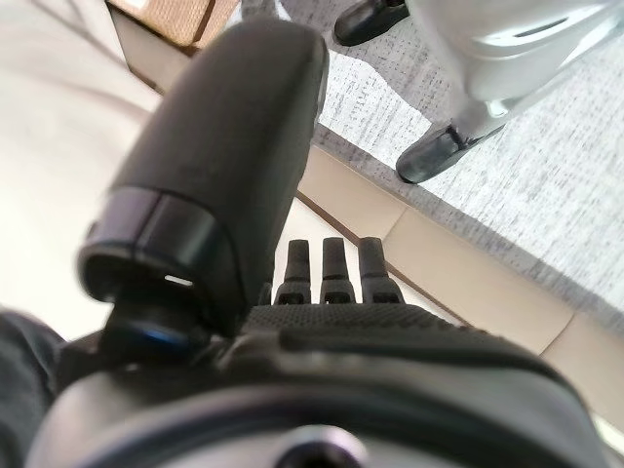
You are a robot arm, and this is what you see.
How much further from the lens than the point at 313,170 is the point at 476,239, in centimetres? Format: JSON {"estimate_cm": 10.8}
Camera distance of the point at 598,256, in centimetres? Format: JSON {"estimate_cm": 53.5}
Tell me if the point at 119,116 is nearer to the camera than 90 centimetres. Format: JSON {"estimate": true}
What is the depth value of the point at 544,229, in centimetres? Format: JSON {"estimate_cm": 55.3}
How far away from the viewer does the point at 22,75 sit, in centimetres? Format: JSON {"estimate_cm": 42.5}
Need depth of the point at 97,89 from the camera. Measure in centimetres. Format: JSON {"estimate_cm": 44.2}
